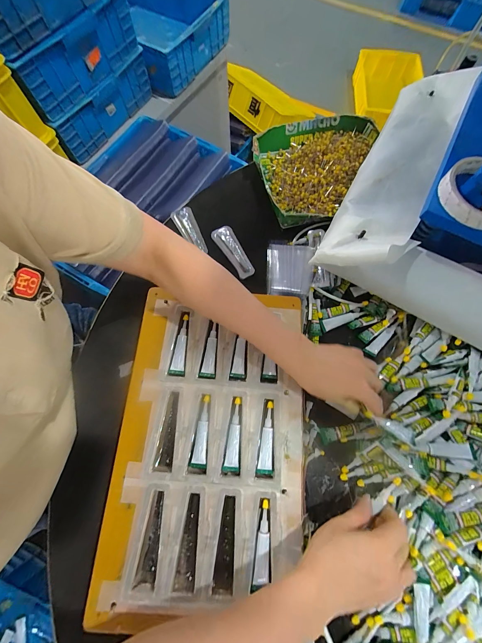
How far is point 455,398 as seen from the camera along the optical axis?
1.154 ft

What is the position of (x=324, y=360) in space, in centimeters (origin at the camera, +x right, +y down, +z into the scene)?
(9.8, 4.5, 30.9)

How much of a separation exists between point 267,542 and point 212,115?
1.45m

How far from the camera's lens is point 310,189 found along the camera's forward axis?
1.519 feet

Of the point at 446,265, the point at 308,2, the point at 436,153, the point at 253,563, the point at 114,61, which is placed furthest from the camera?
the point at 308,2

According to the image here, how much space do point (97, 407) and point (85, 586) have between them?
19.6 cm

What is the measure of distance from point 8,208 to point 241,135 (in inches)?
58.04

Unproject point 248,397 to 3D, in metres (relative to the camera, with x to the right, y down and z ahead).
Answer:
(0.010, 0.099, 0.351)

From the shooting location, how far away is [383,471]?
1.135 ft

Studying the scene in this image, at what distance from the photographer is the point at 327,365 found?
1.008ft

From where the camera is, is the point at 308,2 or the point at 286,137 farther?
the point at 308,2

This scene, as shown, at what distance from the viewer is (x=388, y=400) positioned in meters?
0.38

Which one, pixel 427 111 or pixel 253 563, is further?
pixel 427 111

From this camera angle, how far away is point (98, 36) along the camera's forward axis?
625 mm

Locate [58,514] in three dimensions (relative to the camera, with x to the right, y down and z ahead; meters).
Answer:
(-0.231, 0.243, 0.347)

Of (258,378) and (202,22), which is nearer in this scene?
(258,378)

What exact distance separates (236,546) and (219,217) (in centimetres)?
47.1

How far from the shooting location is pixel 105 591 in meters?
0.29

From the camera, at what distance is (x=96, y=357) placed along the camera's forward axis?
39.6cm

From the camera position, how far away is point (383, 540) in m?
0.26

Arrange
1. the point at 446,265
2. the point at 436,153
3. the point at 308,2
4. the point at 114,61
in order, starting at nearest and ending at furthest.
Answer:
the point at 446,265, the point at 436,153, the point at 114,61, the point at 308,2

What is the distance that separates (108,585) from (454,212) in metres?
0.56

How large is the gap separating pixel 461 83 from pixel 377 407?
1.657 ft
